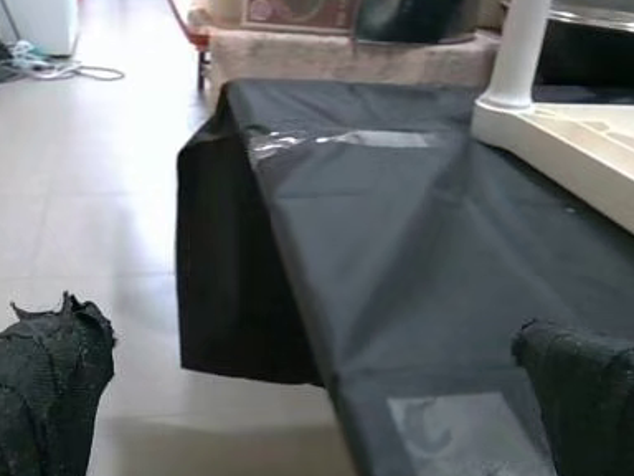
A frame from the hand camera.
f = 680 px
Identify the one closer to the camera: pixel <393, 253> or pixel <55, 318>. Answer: Pixel <55, 318>, it seems.
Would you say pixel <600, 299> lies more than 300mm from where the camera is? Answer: yes
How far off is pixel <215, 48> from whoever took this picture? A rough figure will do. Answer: It's roughly 1088mm from the lens.
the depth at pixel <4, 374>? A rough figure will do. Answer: Maybe 75mm.
